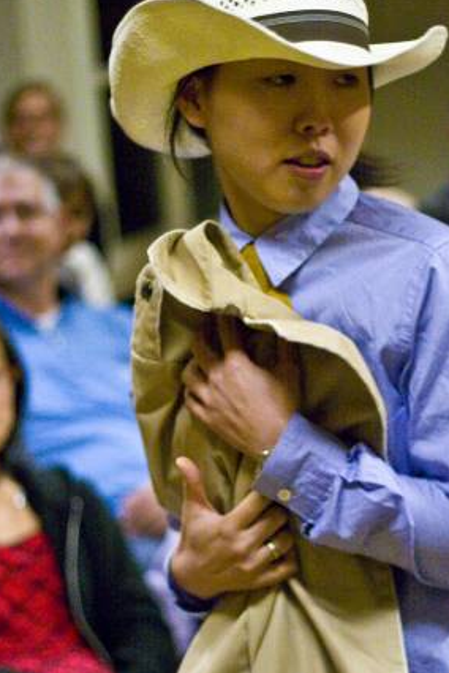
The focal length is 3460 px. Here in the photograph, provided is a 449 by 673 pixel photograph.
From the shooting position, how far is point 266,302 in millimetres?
2757

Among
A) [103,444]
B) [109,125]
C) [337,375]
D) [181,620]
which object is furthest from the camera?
[109,125]

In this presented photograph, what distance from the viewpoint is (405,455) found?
2.82 meters

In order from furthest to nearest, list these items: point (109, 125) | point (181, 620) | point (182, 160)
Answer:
point (109, 125) > point (181, 620) > point (182, 160)

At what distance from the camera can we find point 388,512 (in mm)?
2650

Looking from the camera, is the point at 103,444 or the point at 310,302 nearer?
the point at 310,302

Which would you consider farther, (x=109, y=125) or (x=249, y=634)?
(x=109, y=125)

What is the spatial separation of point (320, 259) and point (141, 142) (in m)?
0.36

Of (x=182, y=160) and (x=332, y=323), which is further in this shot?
(x=182, y=160)

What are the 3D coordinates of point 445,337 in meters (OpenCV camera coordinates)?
(0.17, 0.00, 2.67)

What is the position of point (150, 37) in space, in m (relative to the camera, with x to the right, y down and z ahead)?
(-0.06, -0.25, 2.83)

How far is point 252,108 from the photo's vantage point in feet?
9.15

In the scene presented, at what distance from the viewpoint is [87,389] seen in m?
6.87

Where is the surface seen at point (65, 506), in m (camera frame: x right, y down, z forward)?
(-0.24, 0.25, 5.16)

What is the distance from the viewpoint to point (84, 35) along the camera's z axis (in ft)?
30.8

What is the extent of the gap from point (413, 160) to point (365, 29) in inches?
266

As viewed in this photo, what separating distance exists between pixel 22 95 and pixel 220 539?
240 inches

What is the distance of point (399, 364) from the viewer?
9.07 feet

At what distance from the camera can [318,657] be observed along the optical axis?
2.77 meters

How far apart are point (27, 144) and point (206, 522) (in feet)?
19.9

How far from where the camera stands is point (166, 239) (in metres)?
2.87

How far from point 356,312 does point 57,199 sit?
179 inches

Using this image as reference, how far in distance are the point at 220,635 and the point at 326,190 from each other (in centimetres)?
39
